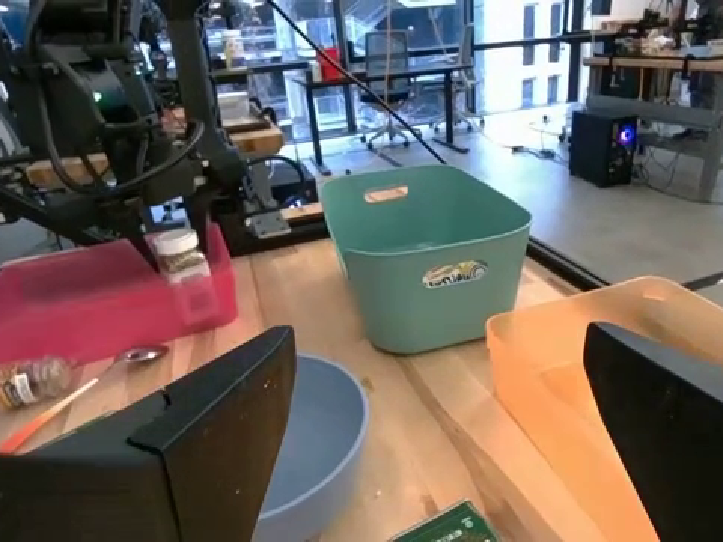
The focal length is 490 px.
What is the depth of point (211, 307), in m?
0.55
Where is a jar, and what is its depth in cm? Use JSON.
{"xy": [24, 383], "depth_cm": 44.9}
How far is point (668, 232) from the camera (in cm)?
282.7
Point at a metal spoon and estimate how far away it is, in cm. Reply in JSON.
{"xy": [142, 354], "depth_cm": 50.0}
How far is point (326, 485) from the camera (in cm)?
26.6
